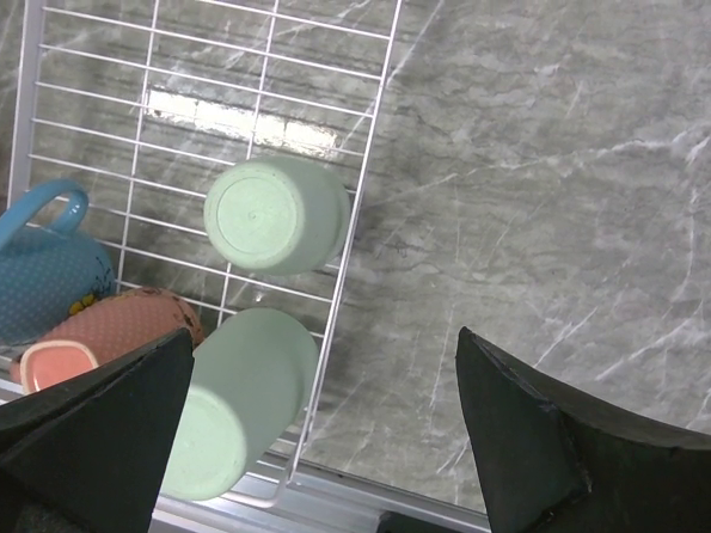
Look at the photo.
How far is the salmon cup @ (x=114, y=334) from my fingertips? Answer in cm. 17.5
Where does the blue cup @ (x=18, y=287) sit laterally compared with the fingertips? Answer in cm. left 18.5
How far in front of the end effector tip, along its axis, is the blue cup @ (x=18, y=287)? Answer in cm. 9.2
